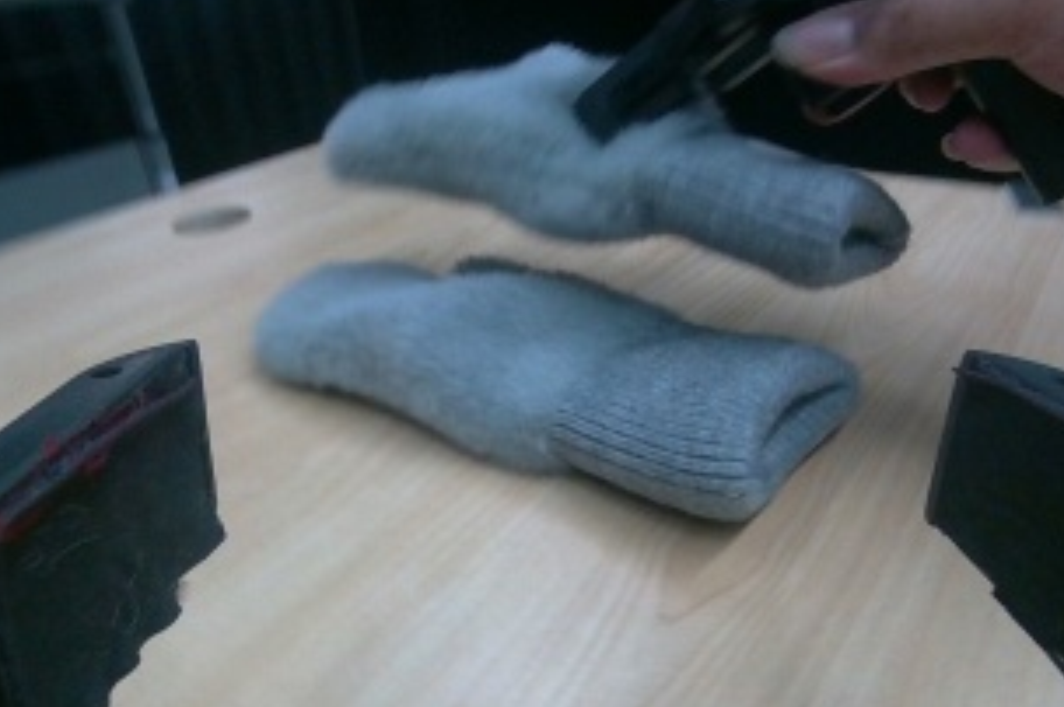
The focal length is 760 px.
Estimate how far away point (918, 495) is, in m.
0.217
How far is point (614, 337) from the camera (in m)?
0.252
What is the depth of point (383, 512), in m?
0.232
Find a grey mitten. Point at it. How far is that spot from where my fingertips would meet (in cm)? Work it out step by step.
Where the fingertips would meet: at (565, 401), depth ≈ 11.4 cm
Grey mitten: at (477, 134), depth ≈ 26.9 cm
Ahead = object depth - fingertip depth = 26.9 - 11.4 = 15.5 cm
Right of the fingertips ≈ -1.8 cm
Down from the fingertips ≈ -8.4 cm
Straight-line distance = √(ahead² + right² + down²) = √(15.5² + (-1.8)² + (-8.4)²) = 17.7 cm
